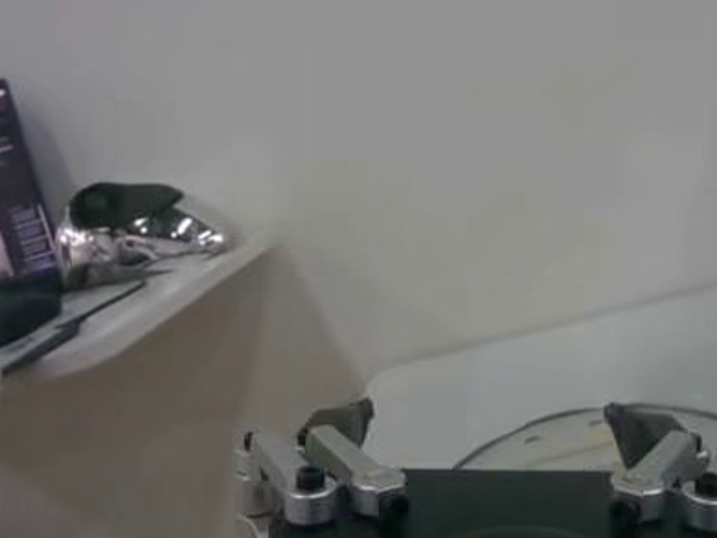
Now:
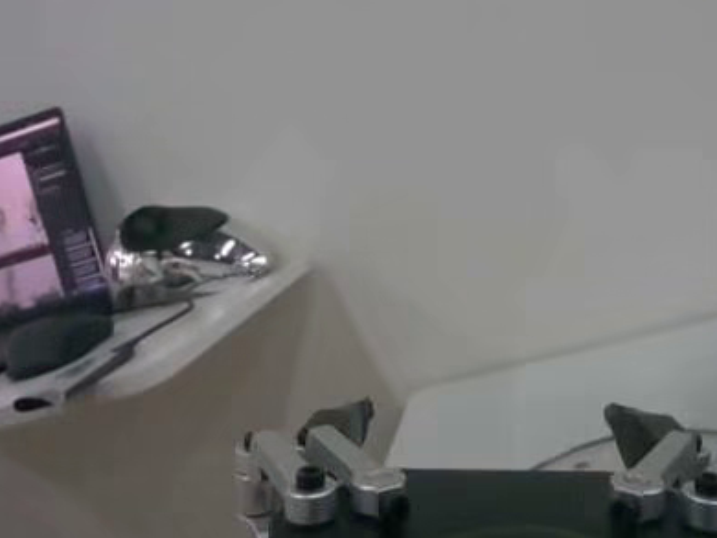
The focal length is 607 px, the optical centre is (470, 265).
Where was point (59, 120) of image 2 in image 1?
[4, 92]
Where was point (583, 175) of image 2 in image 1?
[544, 154]
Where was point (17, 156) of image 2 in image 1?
out of view
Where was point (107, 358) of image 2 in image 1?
[50, 335]
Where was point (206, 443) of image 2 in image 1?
[165, 424]
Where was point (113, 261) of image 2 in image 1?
[63, 239]
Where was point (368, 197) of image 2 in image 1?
[328, 175]
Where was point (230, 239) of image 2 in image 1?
[187, 217]
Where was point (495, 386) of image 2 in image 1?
[456, 365]
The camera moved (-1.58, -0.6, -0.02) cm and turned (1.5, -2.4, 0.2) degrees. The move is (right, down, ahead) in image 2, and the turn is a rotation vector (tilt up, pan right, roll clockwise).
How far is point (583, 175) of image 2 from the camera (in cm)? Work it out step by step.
Match in image 1: (544, 154)
Lens distortion: small
With the camera's turn undone = (544, 154) rotated by (-1.5, 2.4, -0.2) degrees = (569, 169)
Disparity in x = 569 - 583 = -14 px
Pixels from centre = 569 - 470 = 99 px
Depth = (focal length · move right - pixels from centre · move ahead) / disparity = (607 · (-1.58) - 99 · (-0.02)) / (-14) = (-959.06 - (-1.98)) / (-14) = -957.08 / (-14) = 68.4 cm
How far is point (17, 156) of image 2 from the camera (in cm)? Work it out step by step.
Match in image 1: out of view, so can't triangulate
Depth ≈ 70.8 cm
